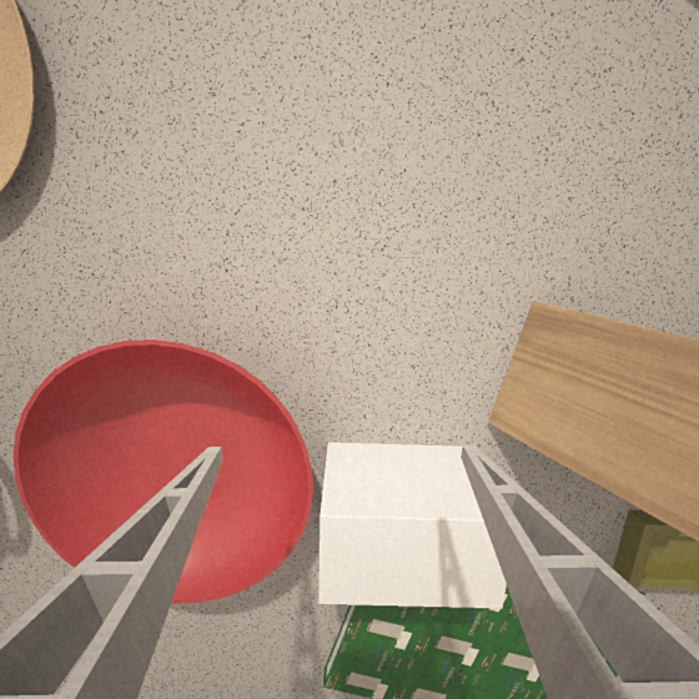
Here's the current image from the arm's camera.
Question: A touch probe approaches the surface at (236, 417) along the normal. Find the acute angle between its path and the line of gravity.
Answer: 4 deg

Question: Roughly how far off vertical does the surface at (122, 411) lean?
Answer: 62 deg

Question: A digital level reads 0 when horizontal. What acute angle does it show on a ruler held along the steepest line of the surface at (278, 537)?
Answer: 59 deg

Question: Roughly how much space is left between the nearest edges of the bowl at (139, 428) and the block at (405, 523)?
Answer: 0.7 cm

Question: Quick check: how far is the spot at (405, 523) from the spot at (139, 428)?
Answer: 19.8 cm

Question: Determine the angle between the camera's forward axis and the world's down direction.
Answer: 13 deg

